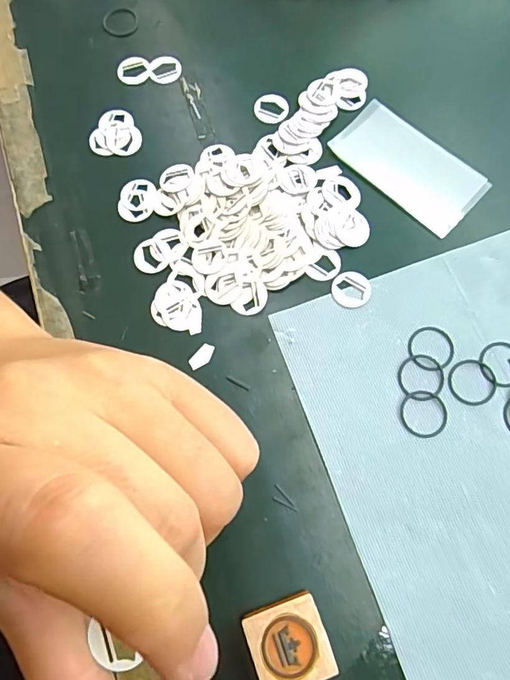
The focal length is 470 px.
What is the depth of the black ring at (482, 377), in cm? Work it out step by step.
Edges: (447, 382), (497, 382)
True size ≈ 2.2 cm
Size in pixels = 497 − 447 = 50 px
Distance from the camera = focal length × true size ÷ size in pixels = 470 × 2.2 ÷ 50 = 20.7 cm
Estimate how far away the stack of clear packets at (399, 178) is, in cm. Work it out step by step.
Edges: (351, 121), (467, 213)
True size ≈ 7.6 cm
Size in pixels = √((467 − 351)² + (213 − 121)²) = 148 px
Distance from the camera = focal length × true size ÷ size in pixels = 470 × 7.6 ÷ 148 = 24.1 cm
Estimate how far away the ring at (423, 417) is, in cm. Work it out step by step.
Edges: (398, 414), (448, 414)
True size ≈ 2.2 cm
Size in pixels = 448 − 398 = 50 px
Distance from the camera = focal length × true size ÷ size in pixels = 470 × 2.2 ÷ 50 = 20.7 cm
